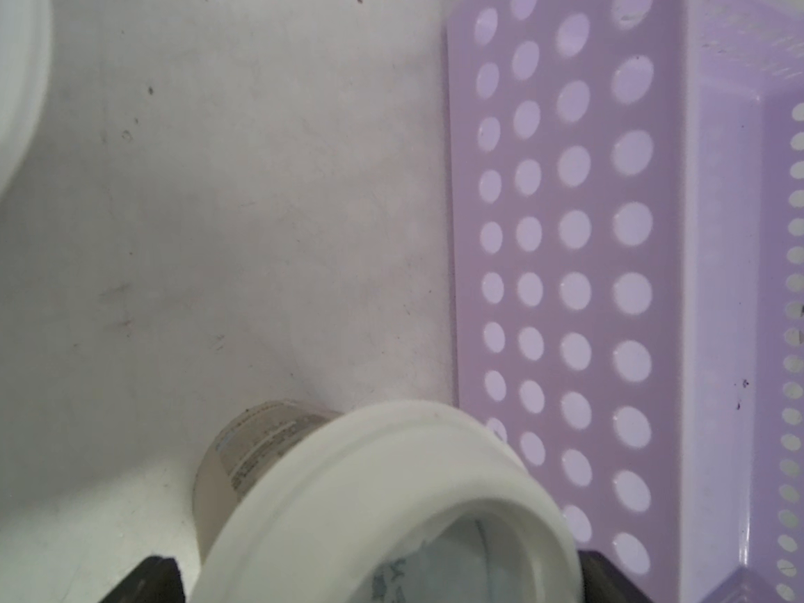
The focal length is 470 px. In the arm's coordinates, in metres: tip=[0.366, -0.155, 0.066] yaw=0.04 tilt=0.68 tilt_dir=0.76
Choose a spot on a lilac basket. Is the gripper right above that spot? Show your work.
Lilac basket: at (714, 123)
Going straight down, the gripper lands at: (272, 487)
Gap right in the image: about 0.240 m
Gap up in the image: about 0.134 m
Image right, in the arm's axes = (cos(yaw), sin(yaw)) = (cos(0.04), sin(0.04)) = (0.999, 0.040)
Image up, in the arm's axes = (-sin(yaw), cos(yaw)) = (-0.040, 0.999)
Move = gap right * image right + gap up * image up = 0.240 * (0.999, 0.040) + 0.134 * (-0.040, 0.999) = (0.234, 0.143) m
New position = tip + move = (0.366, -0.155) + (0.234, 0.143) = (0.600, -0.012) m
Distance to move = sqrt(0.234^2 + 0.143^2) = 0.274 m
Lined up (within 0.02 m)? 0.274 >= 0.02, so no
